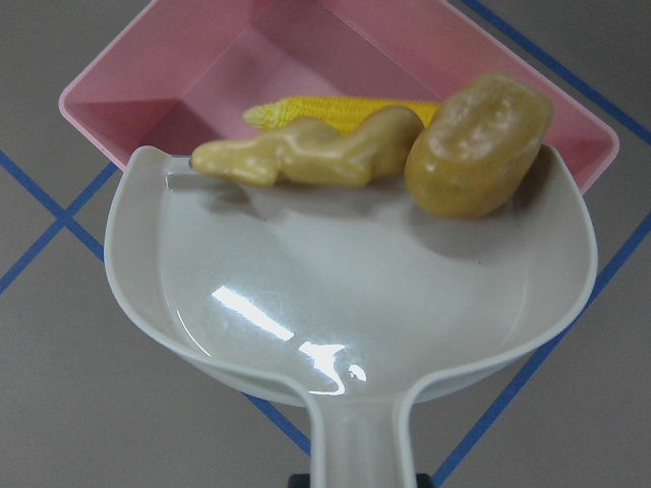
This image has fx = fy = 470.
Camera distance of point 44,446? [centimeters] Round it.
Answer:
42 cm
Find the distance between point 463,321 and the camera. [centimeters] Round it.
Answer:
22 cm
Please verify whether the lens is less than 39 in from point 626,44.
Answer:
yes
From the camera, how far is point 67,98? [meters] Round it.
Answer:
0.34 m
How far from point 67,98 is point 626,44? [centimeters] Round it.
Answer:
47 cm
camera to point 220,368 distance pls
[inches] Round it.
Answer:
6 in
